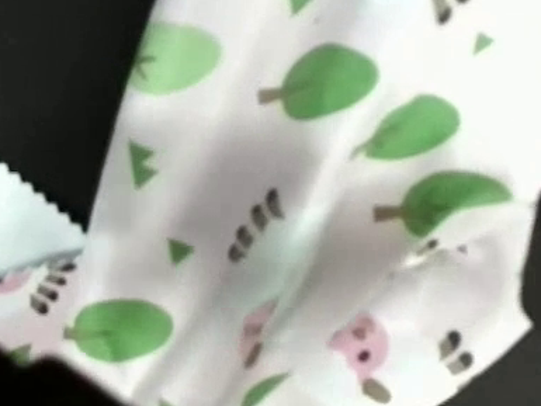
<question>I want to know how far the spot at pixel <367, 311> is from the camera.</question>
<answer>Depth: 206 millimetres.</answer>
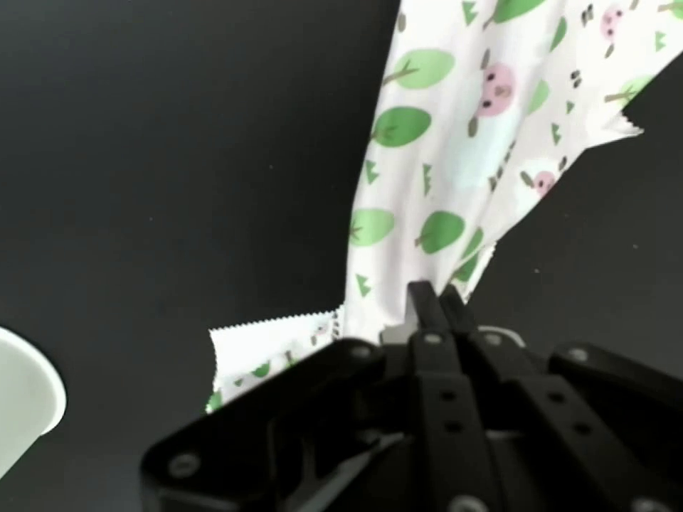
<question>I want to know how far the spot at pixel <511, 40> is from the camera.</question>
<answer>Depth: 182 millimetres.</answer>
